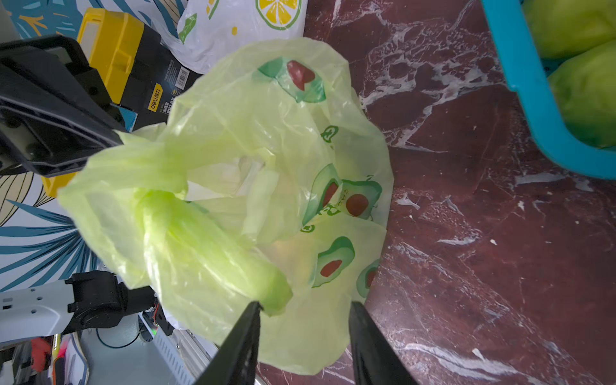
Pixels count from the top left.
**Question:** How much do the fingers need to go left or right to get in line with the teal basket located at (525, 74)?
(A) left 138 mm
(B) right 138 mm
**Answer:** B

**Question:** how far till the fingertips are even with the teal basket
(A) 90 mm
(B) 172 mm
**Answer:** A

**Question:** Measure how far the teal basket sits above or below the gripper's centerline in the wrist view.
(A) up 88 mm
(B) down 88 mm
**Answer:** A

